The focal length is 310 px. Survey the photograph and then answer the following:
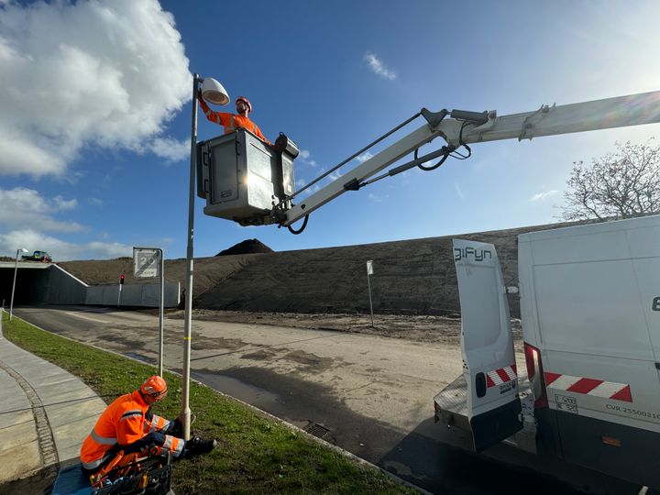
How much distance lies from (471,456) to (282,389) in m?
4.14

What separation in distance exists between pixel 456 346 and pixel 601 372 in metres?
7.72

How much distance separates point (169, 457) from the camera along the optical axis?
3.31 metres

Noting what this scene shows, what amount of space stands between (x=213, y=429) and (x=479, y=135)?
18.4 ft

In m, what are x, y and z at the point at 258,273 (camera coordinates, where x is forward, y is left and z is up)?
(34.12, 7.87, -2.86)

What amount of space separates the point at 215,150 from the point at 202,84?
0.84 m

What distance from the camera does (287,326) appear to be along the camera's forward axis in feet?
54.3

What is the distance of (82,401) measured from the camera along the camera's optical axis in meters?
5.76

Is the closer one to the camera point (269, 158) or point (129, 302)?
point (269, 158)

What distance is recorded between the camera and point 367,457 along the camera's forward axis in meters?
4.14

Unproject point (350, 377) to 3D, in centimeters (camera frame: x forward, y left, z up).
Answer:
(758, -50, -315)

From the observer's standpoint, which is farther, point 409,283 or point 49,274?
point 49,274

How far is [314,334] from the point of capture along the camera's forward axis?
14.0 meters

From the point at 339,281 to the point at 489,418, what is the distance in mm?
22248

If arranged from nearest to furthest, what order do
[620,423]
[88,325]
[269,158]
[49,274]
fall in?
1. [620,423]
2. [269,158]
3. [88,325]
4. [49,274]

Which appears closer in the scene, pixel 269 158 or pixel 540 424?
pixel 540 424

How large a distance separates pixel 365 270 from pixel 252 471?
22612mm

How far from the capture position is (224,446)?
4.08 m

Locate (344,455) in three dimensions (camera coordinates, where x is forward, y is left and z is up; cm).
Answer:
(396, -18, -263)

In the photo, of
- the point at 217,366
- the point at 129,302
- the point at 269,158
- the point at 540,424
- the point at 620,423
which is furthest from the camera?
the point at 129,302

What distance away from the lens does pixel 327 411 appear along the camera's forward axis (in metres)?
5.73

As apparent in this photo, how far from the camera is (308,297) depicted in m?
24.4

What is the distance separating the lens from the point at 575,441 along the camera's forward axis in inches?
120
